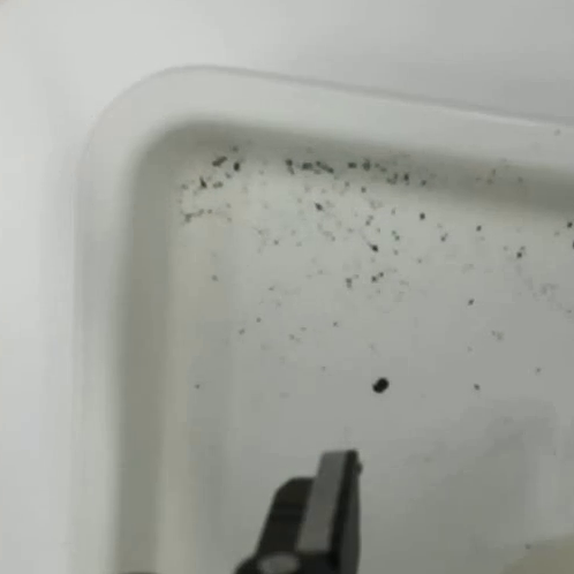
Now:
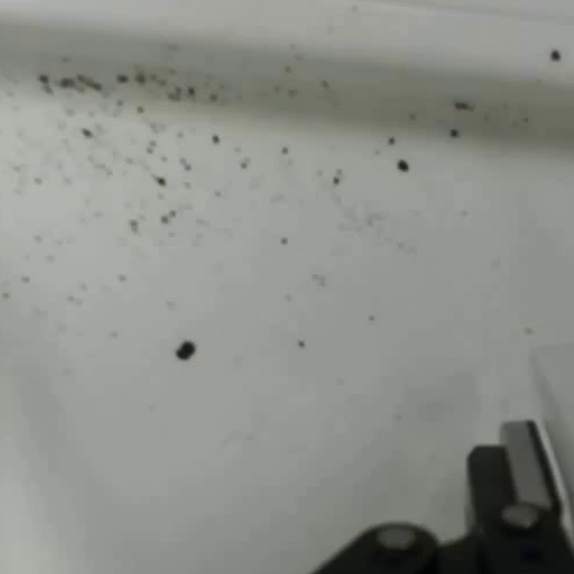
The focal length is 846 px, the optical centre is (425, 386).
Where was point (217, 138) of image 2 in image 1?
[423, 216]
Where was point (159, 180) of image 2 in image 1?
[373, 247]
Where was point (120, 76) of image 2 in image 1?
[350, 163]
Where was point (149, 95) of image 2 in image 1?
[371, 178]
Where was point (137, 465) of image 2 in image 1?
hidden
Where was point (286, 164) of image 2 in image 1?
[478, 239]
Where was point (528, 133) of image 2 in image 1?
out of view
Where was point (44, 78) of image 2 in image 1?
[289, 162]
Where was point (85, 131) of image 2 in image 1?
[317, 205]
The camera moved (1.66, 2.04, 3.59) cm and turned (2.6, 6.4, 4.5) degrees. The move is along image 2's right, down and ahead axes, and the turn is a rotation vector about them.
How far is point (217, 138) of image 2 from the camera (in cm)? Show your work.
Match in image 1: (423, 216)
Lens distortion: small
Corrected for the turn = (423, 216) rotated by (-2.6, -6.4, -4.5) degrees = (317, 259)
Parallax in y = 259 - 138 = 121 px
Pixels from centre = 259 - 386 = -127 px
Depth = (focal length · move down - pixels from centre · move ahead) / parallax = (846 · 2.04 - (-127) · 3.59) / 121 = (1725.84 - (-455.93)) / 121 = 2181.77 / 121 = 18.0 cm
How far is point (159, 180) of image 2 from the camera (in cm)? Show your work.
Match in image 1: (373, 247)
Lens distortion: small
Corrected for the turn = (373, 247) rotated by (-2.6, -6.4, -4.5) degrees = (268, 293)
Parallax in y = 293 - 180 = 113 px
Pixels from centre = 293 - 386 = -93 px
Depth = (focal length · move down - pixels from centre · move ahead) / parallax = (846 · 2.04 - (-93) · 3.59) / 113 = (1725.84 - (-333.87)) / 113 = 2059.71 / 113 = 18.2 cm
